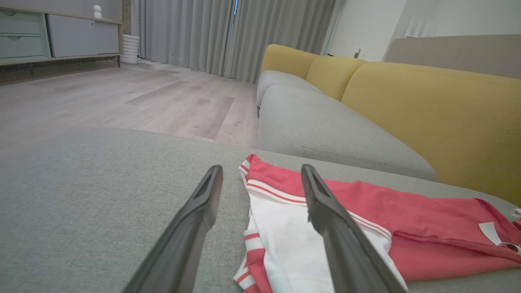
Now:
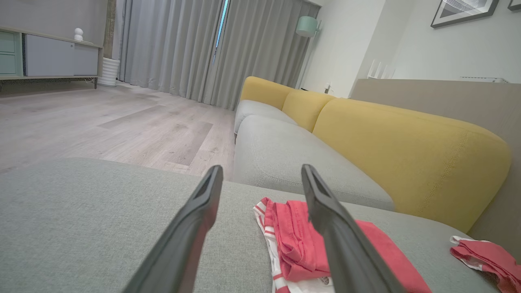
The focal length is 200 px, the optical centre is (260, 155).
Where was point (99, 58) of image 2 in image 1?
[119, 35]
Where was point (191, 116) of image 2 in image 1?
[212, 90]
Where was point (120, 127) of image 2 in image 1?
[145, 104]
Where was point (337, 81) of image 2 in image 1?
[369, 44]
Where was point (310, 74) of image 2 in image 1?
[337, 38]
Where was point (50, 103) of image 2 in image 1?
[78, 83]
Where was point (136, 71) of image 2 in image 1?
[156, 47]
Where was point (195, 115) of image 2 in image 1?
[216, 89]
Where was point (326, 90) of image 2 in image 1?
[356, 54]
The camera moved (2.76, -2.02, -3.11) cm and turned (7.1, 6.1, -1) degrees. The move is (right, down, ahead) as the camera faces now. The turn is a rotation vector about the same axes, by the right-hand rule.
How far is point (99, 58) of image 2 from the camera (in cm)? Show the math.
In image 1: (119, 35)
Lens distortion: too large to triangulate
Depth by eye ≈ 223.7 cm
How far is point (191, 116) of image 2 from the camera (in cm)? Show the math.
In image 1: (212, 90)
Lens distortion: small
With the camera's turn undone = (212, 90) rotated by (-7.1, -6.1, 1) degrees = (192, 114)
Disparity in y = 114 − 116 = -2 px, too small to triangulate
Depth by eye ≈ 238.8 cm
